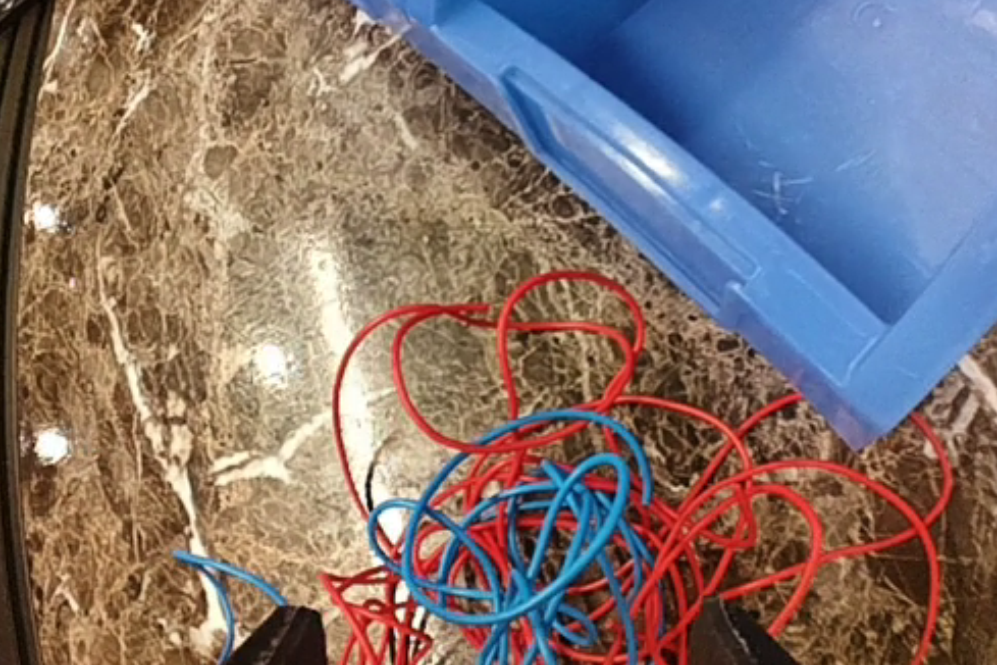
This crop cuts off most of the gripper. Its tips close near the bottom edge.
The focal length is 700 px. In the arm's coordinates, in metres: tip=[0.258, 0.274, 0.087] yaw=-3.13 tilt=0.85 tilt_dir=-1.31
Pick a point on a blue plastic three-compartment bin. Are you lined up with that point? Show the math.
Blue plastic three-compartment bin: pixel (843, 45)
Spot straight below the gripper: (588, 603)
Gap right in the picture ≈ 0.088 m
Gap up in the picture ≈ 0.152 m
Picture right, in the arm's axes = (cos(yaw), sin(yaw)) = (cos(-3.13), sin(-3.13)) = (-1.000, -0.012)
Picture up, in the arm's axes = (-sin(yaw), cos(yaw)) = (0.012, -1.000)
Move = gap right · picture right + gap up · picture up = 0.088 · (-1.000, -0.012) + 0.152 · (0.012, -1.000) = (-0.086, -0.153) m
Target = tip + move = (0.258, 0.274) + (-0.086, -0.153) = (0.172, 0.121) m
Distance to move = √((-0.086)² + (-0.153)²) = 0.176 m
Lined up (within 0.02 m)? 0.176 ≥ 0.02, so no
